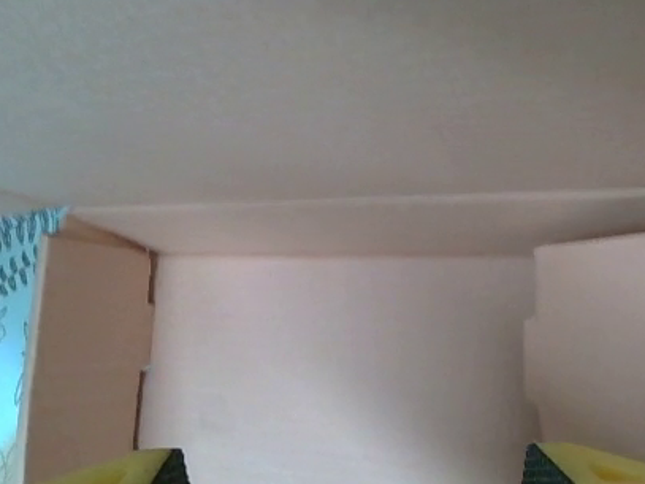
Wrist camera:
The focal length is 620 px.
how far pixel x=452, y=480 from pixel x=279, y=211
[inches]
Roughly 3.4 in in a straight line.
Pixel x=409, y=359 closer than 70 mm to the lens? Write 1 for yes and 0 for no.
0
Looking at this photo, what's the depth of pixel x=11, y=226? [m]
Around 0.233 m.
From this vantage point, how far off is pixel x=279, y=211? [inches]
Approximately 5.8 in.
